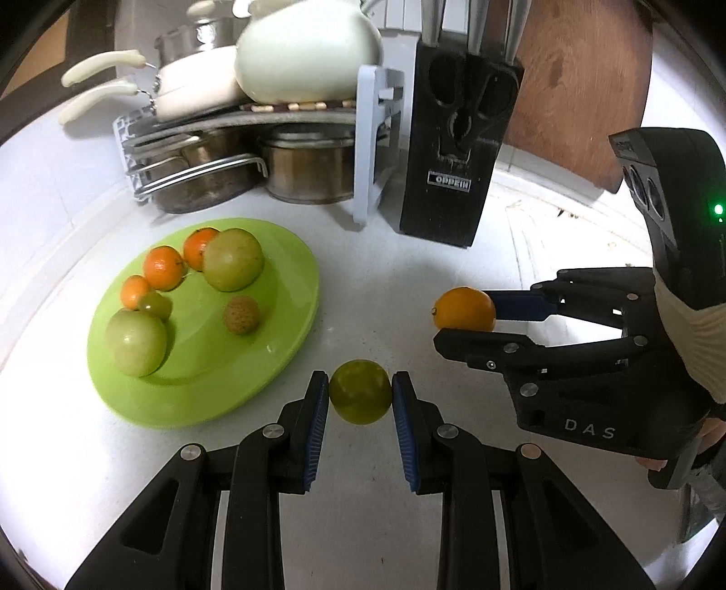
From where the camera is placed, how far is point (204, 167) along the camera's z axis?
265mm

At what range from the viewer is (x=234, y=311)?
178mm

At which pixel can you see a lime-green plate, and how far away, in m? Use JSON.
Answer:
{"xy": [291, 282], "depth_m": 0.215}

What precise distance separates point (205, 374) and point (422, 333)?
15.8cm

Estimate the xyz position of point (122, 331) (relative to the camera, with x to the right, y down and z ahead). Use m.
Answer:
(-0.155, 0.015, 0.133)

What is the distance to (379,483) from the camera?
13.5 cm

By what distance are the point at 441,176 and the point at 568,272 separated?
150mm

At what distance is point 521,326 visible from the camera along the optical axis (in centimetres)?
21.4

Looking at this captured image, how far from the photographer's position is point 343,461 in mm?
143

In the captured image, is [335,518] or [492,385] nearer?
[335,518]

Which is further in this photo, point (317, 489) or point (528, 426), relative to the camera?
point (317, 489)

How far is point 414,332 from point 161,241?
27.6cm

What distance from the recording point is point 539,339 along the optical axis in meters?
0.21

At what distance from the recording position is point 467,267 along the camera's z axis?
10.31 inches

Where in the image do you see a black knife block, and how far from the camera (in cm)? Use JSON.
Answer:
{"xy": [454, 159], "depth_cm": 22.4}

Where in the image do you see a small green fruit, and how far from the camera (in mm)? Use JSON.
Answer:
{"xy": [360, 398], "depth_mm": 113}

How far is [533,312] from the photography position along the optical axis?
0.14 meters

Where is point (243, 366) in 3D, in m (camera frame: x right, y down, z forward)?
(-0.074, 0.037, 0.164)

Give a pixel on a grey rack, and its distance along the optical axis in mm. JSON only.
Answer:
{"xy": [368, 150], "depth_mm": 211}

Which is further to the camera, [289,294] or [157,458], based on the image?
[289,294]

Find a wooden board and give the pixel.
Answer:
(581, 91)

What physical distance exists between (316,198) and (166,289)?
20.2 cm
